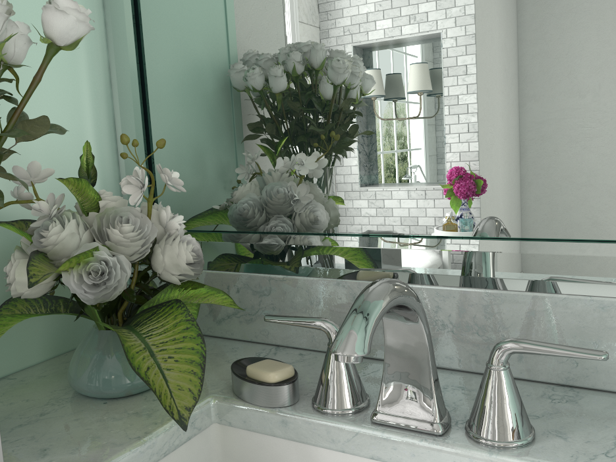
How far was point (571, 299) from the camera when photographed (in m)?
0.82

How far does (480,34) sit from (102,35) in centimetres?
76

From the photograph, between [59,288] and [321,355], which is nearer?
[321,355]

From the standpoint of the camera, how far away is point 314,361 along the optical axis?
100 centimetres

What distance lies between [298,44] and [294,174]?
0.73 ft

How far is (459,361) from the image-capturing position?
91cm

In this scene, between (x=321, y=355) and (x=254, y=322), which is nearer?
(x=321, y=355)

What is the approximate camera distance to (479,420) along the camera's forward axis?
27.8 inches

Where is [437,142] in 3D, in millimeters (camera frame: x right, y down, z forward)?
(199, -135, 890)

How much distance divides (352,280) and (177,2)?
2.03ft

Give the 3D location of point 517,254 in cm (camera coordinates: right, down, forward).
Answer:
(30, 3, 84)

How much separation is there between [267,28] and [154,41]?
10.5 inches

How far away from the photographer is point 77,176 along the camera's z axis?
1.13 meters

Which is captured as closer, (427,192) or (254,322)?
(427,192)

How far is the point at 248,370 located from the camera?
2.85ft

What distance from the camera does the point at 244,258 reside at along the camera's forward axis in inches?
43.0

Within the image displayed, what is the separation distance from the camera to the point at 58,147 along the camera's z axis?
110cm

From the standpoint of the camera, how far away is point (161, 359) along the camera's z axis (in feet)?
2.61

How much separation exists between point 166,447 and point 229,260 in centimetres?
39

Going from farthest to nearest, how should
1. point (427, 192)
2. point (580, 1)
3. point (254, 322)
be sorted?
point (254, 322), point (427, 192), point (580, 1)

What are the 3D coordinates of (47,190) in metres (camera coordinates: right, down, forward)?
(-0.48, -0.07, 1.08)

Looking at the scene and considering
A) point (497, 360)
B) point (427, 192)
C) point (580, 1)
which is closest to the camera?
point (497, 360)

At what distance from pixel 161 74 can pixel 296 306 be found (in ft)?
1.73
